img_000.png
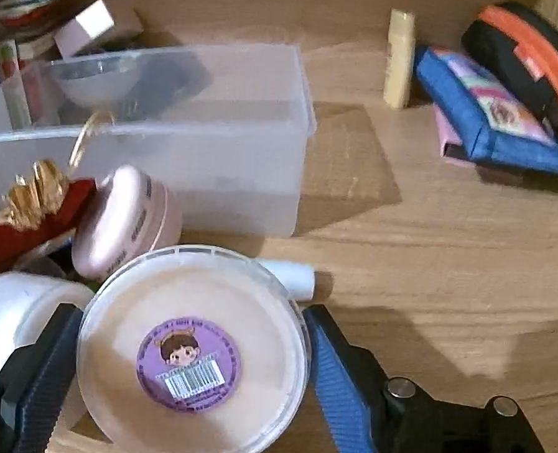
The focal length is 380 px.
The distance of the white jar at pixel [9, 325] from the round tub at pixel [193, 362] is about 65mm.
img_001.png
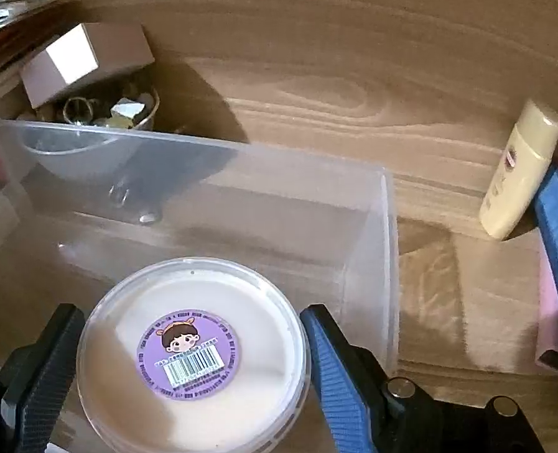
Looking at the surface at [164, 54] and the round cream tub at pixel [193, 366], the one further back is the surface at [164, 54].
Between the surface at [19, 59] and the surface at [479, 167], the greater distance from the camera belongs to the surface at [479, 167].
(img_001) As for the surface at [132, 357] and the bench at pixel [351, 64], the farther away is the bench at pixel [351, 64].
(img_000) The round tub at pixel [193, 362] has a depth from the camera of 95mm.
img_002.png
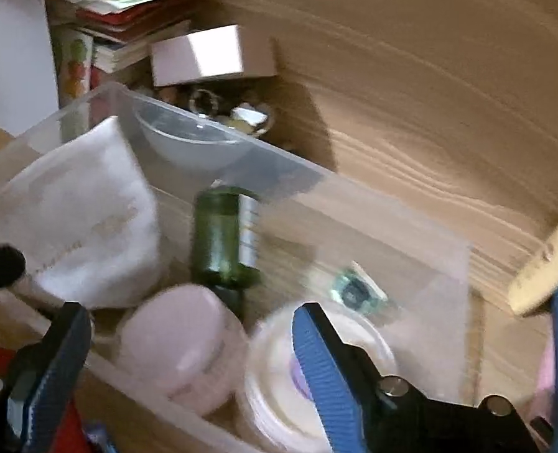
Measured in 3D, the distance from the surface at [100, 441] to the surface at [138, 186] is 129mm.
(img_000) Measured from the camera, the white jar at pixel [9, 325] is 100mm away.
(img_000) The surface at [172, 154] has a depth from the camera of 194mm.
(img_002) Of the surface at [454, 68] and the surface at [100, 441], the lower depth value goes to the surface at [100, 441].
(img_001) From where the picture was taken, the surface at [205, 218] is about 229mm away.
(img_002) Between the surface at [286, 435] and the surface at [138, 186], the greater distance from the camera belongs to the surface at [138, 186].
